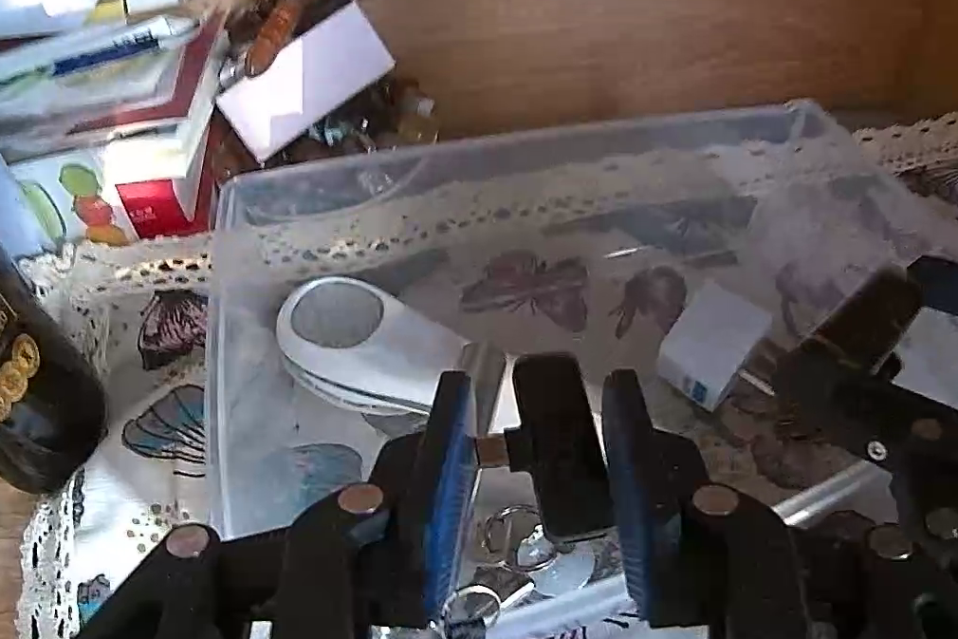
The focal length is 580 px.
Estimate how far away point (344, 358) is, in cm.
17.8
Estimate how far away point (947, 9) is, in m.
0.358
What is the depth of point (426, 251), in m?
0.259
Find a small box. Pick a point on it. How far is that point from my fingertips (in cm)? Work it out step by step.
Where the fingertips would meet: pixel (543, 395), depth ≈ 13.1 cm
Small box: pixel (714, 342), depth ≈ 19.7 cm
Forward = object depth - fingertip depth = 19.7 - 13.1 = 6.6 cm
Right of the fingertips ≈ 6.0 cm
Down from the fingertips ≈ 0.0 cm
Distance = √(forward² + right² + down²) = √(6.6² + 6.0² + 0.0²) = 8.9 cm
